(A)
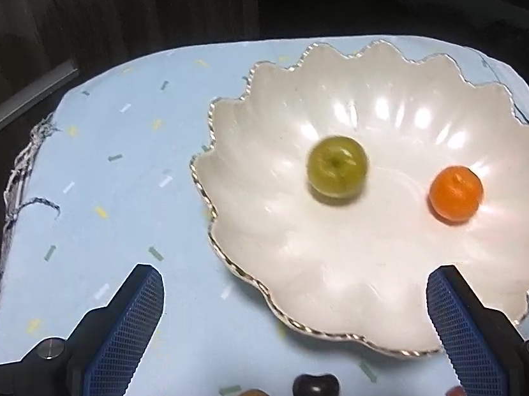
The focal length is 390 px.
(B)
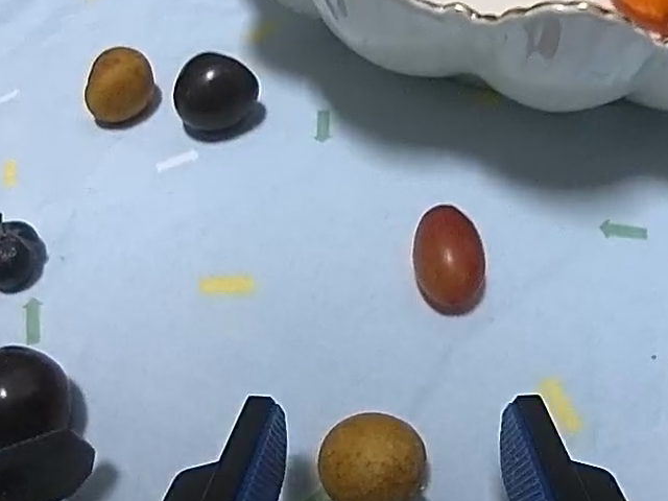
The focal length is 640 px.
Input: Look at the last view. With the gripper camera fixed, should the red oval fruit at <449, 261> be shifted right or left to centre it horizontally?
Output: Left.
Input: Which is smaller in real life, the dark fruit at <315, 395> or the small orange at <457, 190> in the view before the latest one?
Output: The dark fruit.
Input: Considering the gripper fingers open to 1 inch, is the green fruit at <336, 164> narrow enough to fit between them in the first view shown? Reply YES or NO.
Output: NO.
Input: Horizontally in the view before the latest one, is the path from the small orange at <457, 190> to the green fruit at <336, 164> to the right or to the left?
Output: Left.
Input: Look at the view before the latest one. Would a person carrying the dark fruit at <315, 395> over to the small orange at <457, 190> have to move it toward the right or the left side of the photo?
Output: Right.
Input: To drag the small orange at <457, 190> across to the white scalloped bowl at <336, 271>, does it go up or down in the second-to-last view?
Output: Down.
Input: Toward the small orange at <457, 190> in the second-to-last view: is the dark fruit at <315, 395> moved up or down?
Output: Up.
